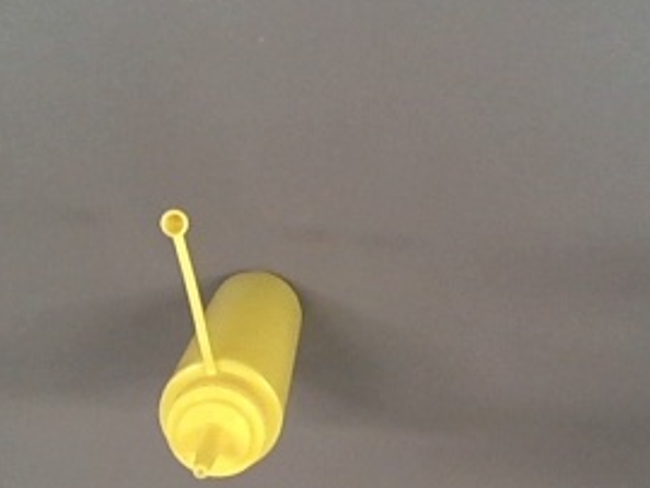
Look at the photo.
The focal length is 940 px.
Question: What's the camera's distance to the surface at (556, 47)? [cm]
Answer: 45.6 centimetres.

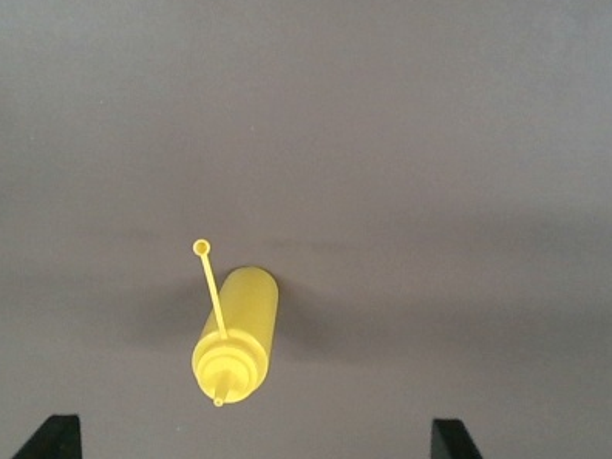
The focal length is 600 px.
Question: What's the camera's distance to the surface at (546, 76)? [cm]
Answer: 46.8 centimetres.

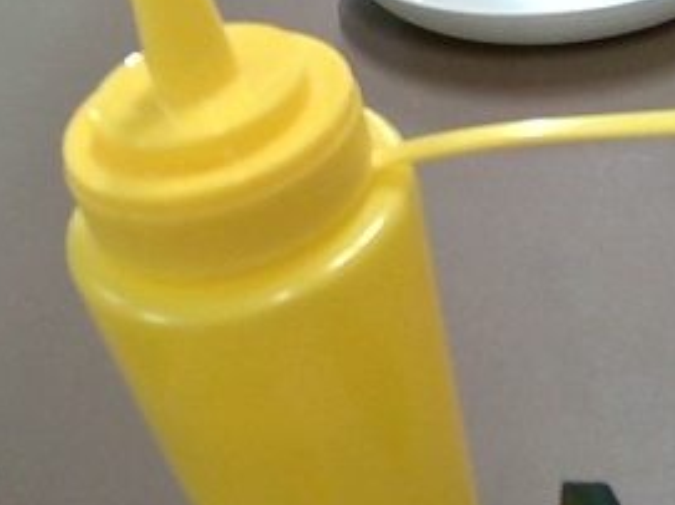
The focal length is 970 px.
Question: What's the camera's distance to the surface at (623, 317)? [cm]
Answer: 27.4 centimetres.

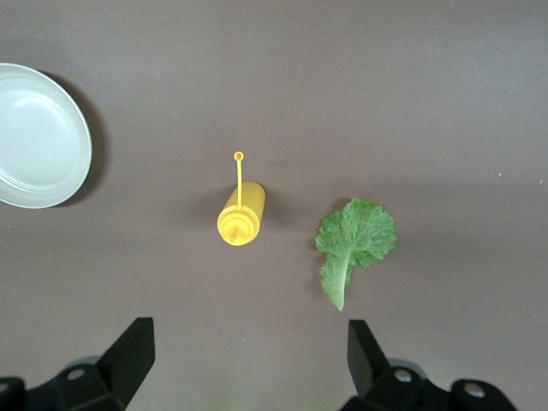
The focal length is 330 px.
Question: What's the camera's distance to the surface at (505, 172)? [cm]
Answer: 49.1 centimetres.

